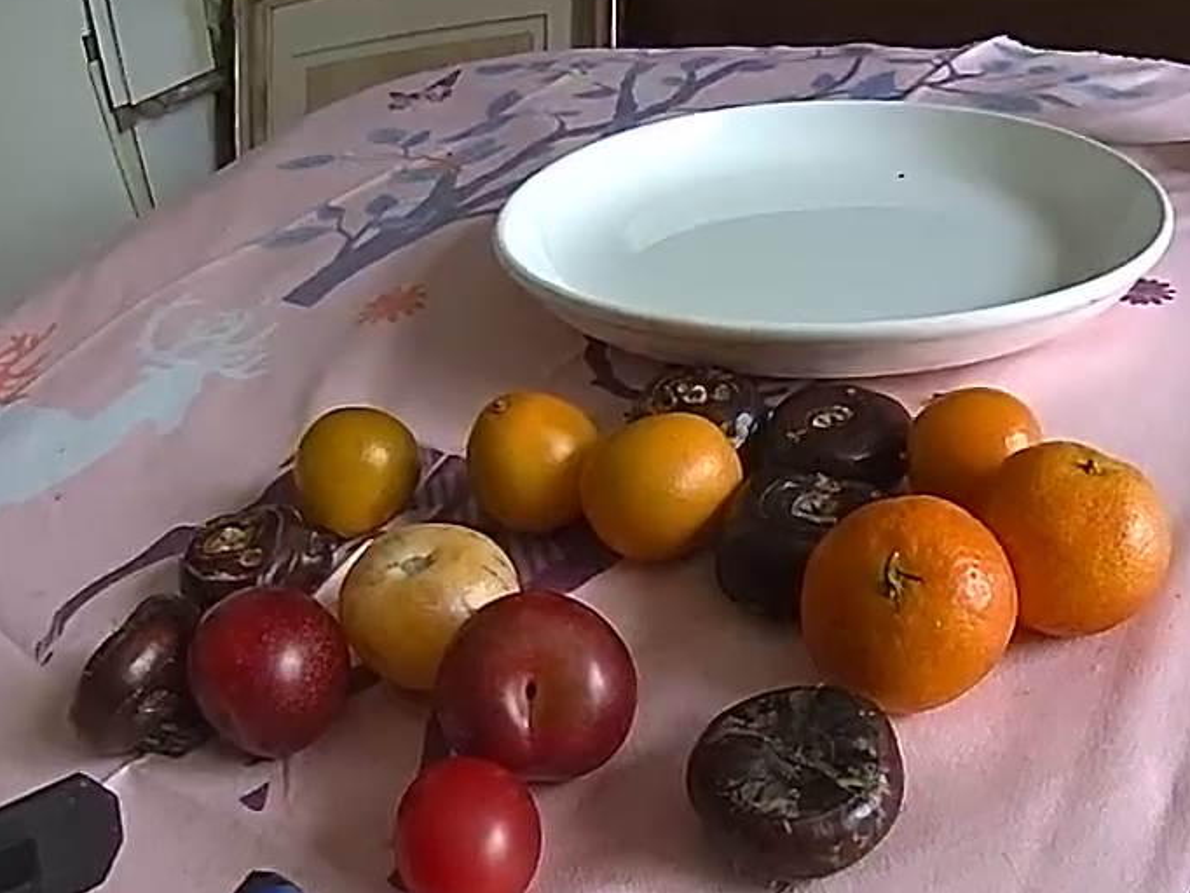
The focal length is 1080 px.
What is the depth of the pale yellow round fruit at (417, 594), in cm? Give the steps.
Actual size ≈ 4.0 cm
Endpoints: (358, 660), (476, 531)
Size in pixels = √((476 − 358)² + (660 − 531)²) = 175 px
Depth = focal length × actual size ÷ size in pixels = 1080 × 4.0 ÷ 175 = 24.7 cm
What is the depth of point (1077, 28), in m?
1.11
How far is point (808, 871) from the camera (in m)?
0.19
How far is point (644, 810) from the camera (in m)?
0.21
